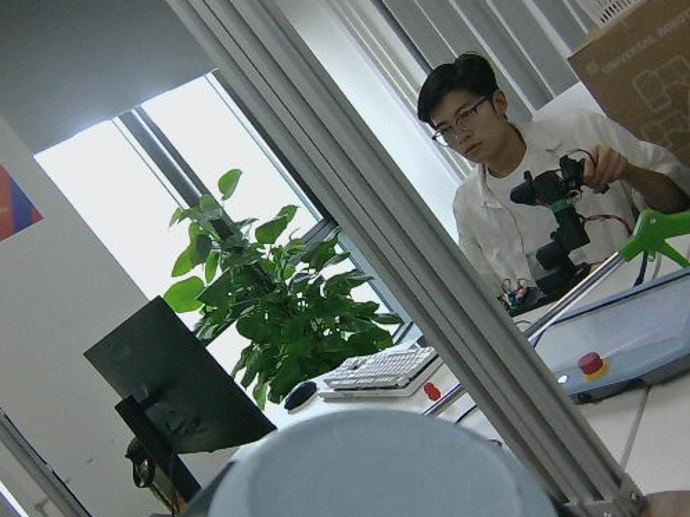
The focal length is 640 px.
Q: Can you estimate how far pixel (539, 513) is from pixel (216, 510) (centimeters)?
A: 5.8 cm.
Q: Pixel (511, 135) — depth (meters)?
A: 1.555 m.
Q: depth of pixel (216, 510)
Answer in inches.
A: 4.6 in.
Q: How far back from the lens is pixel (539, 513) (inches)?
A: 4.6 in.
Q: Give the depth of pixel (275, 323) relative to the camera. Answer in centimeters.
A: 323.2 cm.
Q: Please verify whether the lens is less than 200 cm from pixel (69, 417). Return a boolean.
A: False
